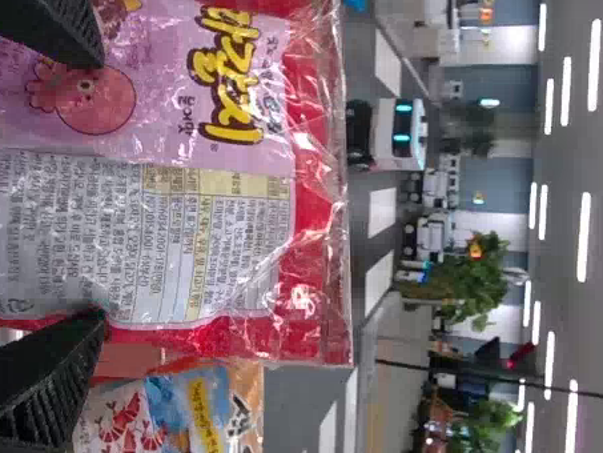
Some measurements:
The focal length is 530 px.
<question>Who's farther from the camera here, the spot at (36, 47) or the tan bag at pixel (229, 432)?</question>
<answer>the tan bag at pixel (229, 432)</answer>
